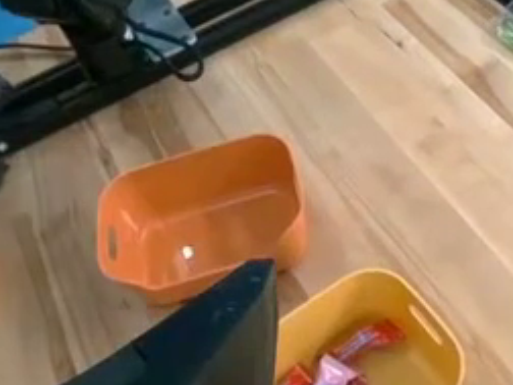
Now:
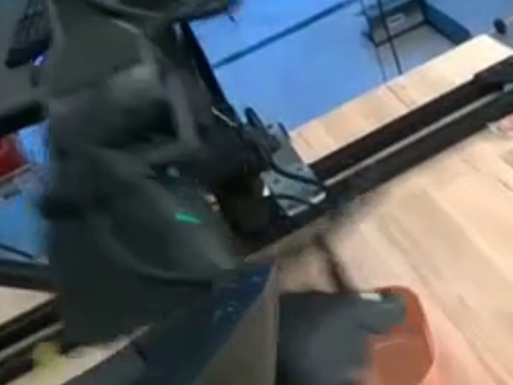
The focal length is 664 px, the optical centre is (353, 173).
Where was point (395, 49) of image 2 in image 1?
out of view
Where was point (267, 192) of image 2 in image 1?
[130, 37]
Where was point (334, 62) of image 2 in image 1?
out of view
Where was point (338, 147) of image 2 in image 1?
out of view
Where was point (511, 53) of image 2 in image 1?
out of view
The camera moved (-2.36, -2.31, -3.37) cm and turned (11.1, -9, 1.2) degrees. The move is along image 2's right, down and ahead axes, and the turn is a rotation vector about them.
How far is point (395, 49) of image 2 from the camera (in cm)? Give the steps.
Match in image 1: out of view, so can't triangulate
Depth by eye ≈ 280.3 cm
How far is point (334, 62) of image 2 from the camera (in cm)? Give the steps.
Match in image 1: out of view, so can't triangulate
Depth by eye ≈ 283.5 cm
